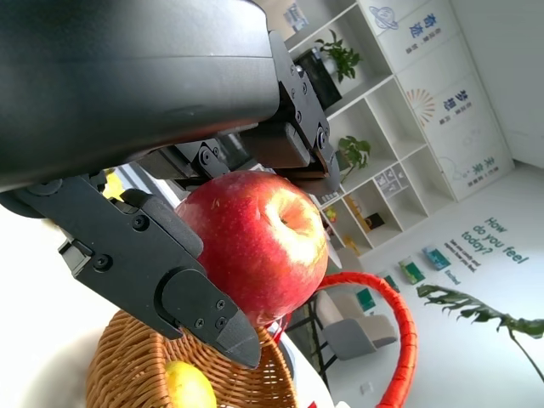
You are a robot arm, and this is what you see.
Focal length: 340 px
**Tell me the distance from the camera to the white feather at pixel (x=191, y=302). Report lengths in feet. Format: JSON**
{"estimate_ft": null}

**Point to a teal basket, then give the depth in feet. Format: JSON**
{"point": null, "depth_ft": null}

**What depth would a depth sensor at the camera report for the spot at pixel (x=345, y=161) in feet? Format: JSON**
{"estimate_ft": 13.0}

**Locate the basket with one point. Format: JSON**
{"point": [144, 370]}

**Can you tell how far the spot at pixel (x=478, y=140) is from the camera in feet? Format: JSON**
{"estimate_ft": 11.9}

